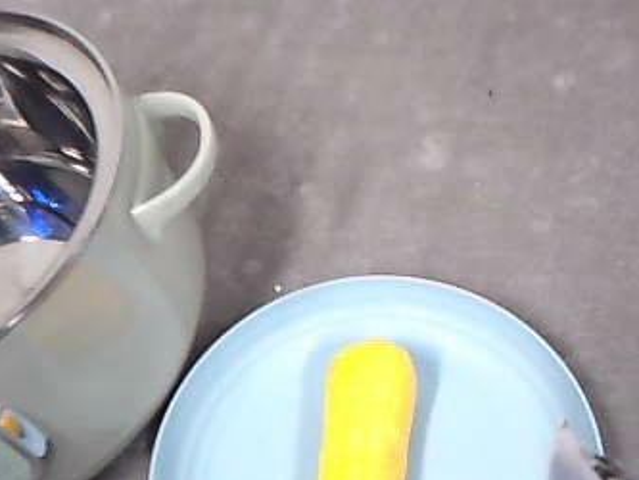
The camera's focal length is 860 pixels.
For this image, determine the depth of the spot at pixel [94, 390]. Use inches.
Answer: 14.3 inches.
How far is the spot at pixel [317, 183] from where the picture was taken, in inches?
Answer: 20.4 inches.
Camera distance of the spot at pixel [16, 406], in inches?
Answer: 13.1 inches.
What's the depth of the spot at pixel [93, 300] in this frame, in inches?
Answer: 13.8 inches.
what depth is the spot at pixel [265, 39] at
Use inches.
Answer: 23.7 inches.
